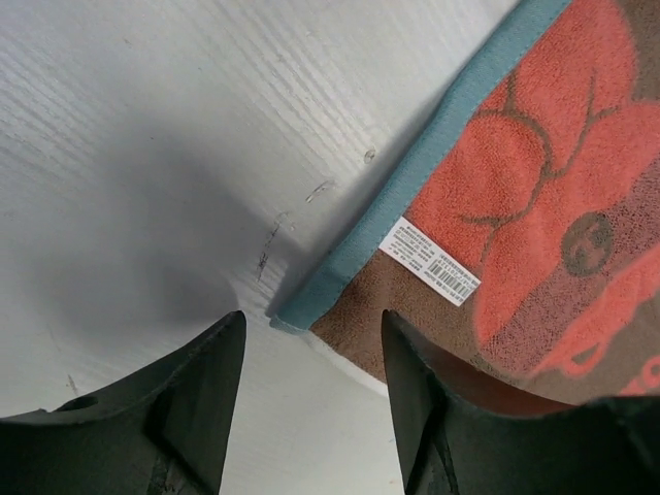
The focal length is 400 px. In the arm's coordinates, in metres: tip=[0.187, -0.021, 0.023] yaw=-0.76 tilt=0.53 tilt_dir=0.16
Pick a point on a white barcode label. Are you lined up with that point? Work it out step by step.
White barcode label: pixel (406, 242)
Spot straight below the gripper: (304, 299)
Gap right in the picture: about 0.044 m
Gap up in the picture: about 0.017 m
Picture right, in the arm's axes = (cos(yaw), sin(yaw)) = (cos(-0.76), sin(-0.76)) = (0.725, -0.689)
Picture up, in the arm's axes = (-sin(yaw), cos(yaw)) = (0.689, 0.725)
Move = gap right * picture right + gap up * picture up = 0.044 * (0.725, -0.689) + 0.017 * (0.689, 0.725) = (0.044, -0.018) m
Target = tip + move = (0.187, -0.021) + (0.044, -0.018) = (0.231, -0.039) m
Length of the move = sqrt(0.044^2 + (-0.018)^2) = 0.048 m
Lined up (within 0.02 m)? 0.048 >= 0.02, so no
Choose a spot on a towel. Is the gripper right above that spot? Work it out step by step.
Towel: pixel (537, 205)
Spot straight below the gripper: (304, 299)
Gap right in the picture: about 0.112 m
Gap up in the picture: about 0.027 m
Picture right, in the arm's axes = (cos(yaw), sin(yaw)) = (cos(-0.76), sin(-0.76)) = (0.725, -0.689)
Picture up, in the arm's axes = (-sin(yaw), cos(yaw)) = (0.689, 0.725)
Move = gap right * picture right + gap up * picture up = 0.112 * (0.725, -0.689) + 0.027 * (0.689, 0.725) = (0.100, -0.058) m
Target = tip + move = (0.187, -0.021) + (0.100, -0.058) = (0.287, -0.079) m
Length of the move = sqrt(0.100^2 + (-0.058)^2) = 0.116 m
Lined up (within 0.02 m)? 0.116 >= 0.02, so no
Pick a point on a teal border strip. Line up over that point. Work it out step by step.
Teal border strip: pixel (530, 20)
Spot straight below the gripper: (304, 299)
Gap right in the picture: about 0.088 m
Gap up in the picture: about 0.100 m
Picture right, in the arm's axes = (cos(yaw), sin(yaw)) = (cos(-0.76), sin(-0.76)) = (0.725, -0.689)
Picture up, in the arm's axes = (-sin(yaw), cos(yaw)) = (0.689, 0.725)
Move = gap right * picture right + gap up * picture up = 0.088 * (0.725, -0.689) + 0.100 * (0.689, 0.725) = (0.133, 0.012) m
Target = tip + move = (0.187, -0.021) + (0.133, 0.012) = (0.320, -0.009) m
Length of the move = sqrt(0.133^2 + 0.012^2) = 0.134 m
Lined up before moving (within 0.02 m)? 0.134 >= 0.02, so no
